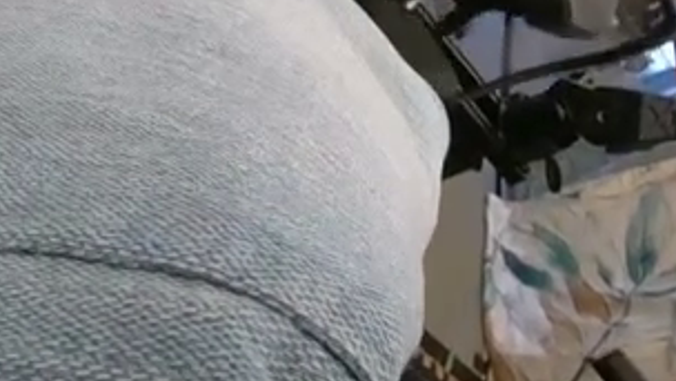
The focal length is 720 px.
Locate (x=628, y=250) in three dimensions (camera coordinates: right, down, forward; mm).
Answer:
(924, 200, 2471)

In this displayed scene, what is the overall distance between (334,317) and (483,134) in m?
0.742

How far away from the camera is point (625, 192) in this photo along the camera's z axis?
260.6 centimetres

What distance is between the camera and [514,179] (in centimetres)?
82.5

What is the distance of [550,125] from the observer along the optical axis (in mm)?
788

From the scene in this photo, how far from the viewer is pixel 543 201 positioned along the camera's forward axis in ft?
9.207

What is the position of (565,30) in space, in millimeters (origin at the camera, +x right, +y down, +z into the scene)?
(92, -65, 316)

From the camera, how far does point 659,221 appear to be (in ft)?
8.071

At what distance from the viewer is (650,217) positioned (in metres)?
2.494

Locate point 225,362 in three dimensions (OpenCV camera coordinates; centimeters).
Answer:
(-1.0, 1.6, 6.5)

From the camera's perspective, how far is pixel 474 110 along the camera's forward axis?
0.786m

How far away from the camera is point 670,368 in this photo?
2.169m

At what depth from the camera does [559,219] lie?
2717mm
